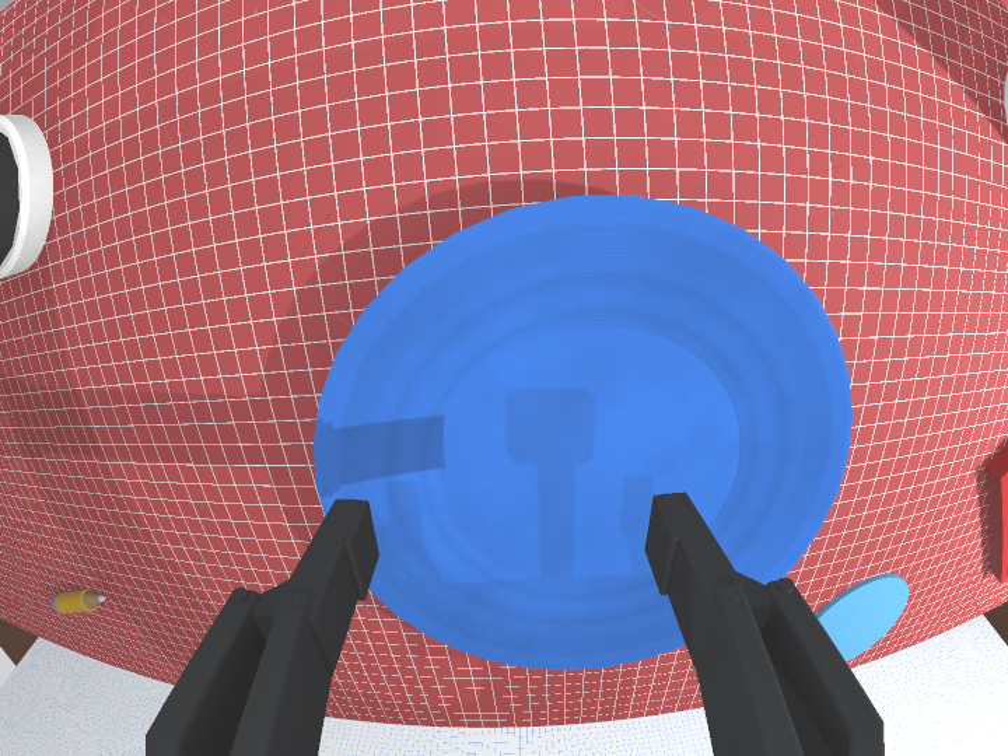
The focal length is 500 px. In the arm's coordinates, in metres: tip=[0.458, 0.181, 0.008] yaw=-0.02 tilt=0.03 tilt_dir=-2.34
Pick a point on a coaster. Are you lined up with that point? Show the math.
Coaster: pixel (864, 613)
Where the gripper would land: (512, 441)
Offset right in the picture ≈ 0.242 m
Offset up in the picture ≈ -0.150 m
Picture right, in the arm's axes = (cos(yaw), sin(yaw)) = (cos(-0.02), sin(-0.02)) = (1.000, -0.020)
Picture up, in the arm's axes = (-sin(yaw), cos(yaw)) = (0.020, 1.000)
Move = offset right × picture right + offset up × picture up = 0.242 × (1.000, -0.020) + (-0.150) × (0.020, 1.000) = (0.239, -0.155) m
New position = tip + move = (0.458, 0.181) + (0.239, -0.155) = (0.697, 0.026) m
Distance to move = √(0.239² + (-0.155)²) = 0.285 m
Lined up (within 0.02 m)? 0.285 ≥ 0.02, so no
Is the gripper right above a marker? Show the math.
Marker: pixel (76, 601)
Where the gripper would land: (512, 441)
Offset right in the picture ≈ -0.337 m
Offset up in the picture ≈ -0.150 m
Picture right, in the arm's axes = (cos(yaw), sin(yaw)) = (cos(-0.02), sin(-0.02)) = (1.000, -0.020)
Picture up, in the arm's axes = (-sin(yaw), cos(yaw)) = (0.020, 1.000)
Move = offset right × picture right + offset up × picture up = -0.337 × (1.000, -0.020) + (-0.150) × (0.020, 1.000) = (-0.340, -0.143) m
New position = tip + move = (0.458, 0.181) + (-0.340, -0.143) = (0.118, 0.038) m
Distance to move = √((-0.340)² + (-0.143)²) = 0.369 m
Lined up (within 0.02 m)? 0.369 ≥ 0.02, so no
